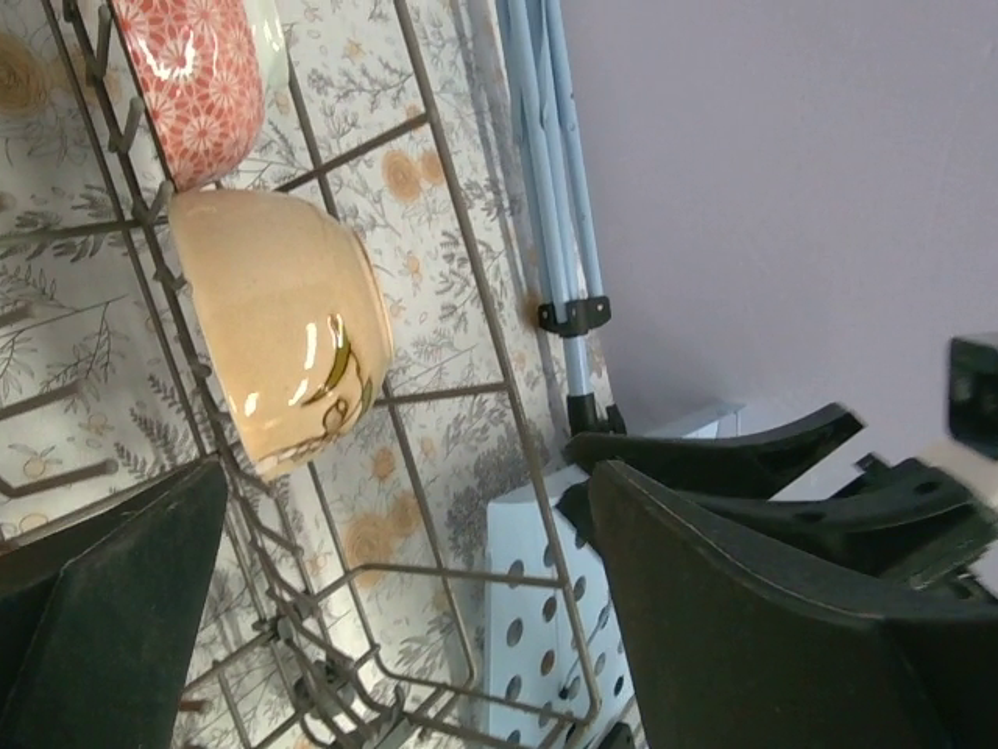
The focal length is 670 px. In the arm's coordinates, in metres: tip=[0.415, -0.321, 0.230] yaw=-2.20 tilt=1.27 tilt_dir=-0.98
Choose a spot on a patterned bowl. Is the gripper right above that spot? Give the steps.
Patterned bowl: pixel (191, 42)
Going straight down, the gripper lands at: (46, 500)
Error right in the picture ≈ -0.019 m (as if seen from straight overhead; perspective puts the point's pixel right of the landing spot)
Error up in the picture ≈ 0.145 m
Picture right, in the arm's axes = (cos(yaw), sin(yaw)) = (cos(-2.20), sin(-2.20)) = (-0.589, -0.808)
Picture up, in the arm's axes = (-sin(yaw), cos(yaw)) = (0.808, -0.589)
Move = error right × picture right + error up × picture up = -0.019 × (-0.589, -0.808) + 0.145 × (0.808, -0.589) = (0.128, -0.070) m
New position = tip + move = (0.415, -0.321) + (0.128, -0.070) = (0.543, -0.391) m
Distance to move = √(0.128² + (-0.070)²) = 0.146 m
Lined up (within 0.02 m)? 0.146 ≥ 0.02, so no
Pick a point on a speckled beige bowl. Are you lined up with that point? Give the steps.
Speckled beige bowl: pixel (273, 258)
Going straight down, the gripper lands at: (46, 500)
Error right in the picture ≈ 0.012 m
Error up in the picture ≈ 0.075 m
Picture right, in the arm's axes = (cos(yaw), sin(yaw)) = (cos(-2.20), sin(-2.20)) = (-0.589, -0.808)
Picture up, in the arm's axes = (-sin(yaw), cos(yaw)) = (0.808, -0.589)
Move = error right × picture right + error up × picture up = 0.012 × (-0.589, -0.808) + 0.075 × (0.808, -0.589) = (0.054, -0.054) m
New position = tip + move = (0.415, -0.321) + (0.054, -0.054) = (0.469, -0.375) m
Distance to move = √(0.054² + (-0.054)²) = 0.076 m
Lined up (within 0.02 m)? 0.076 ≥ 0.02, so no
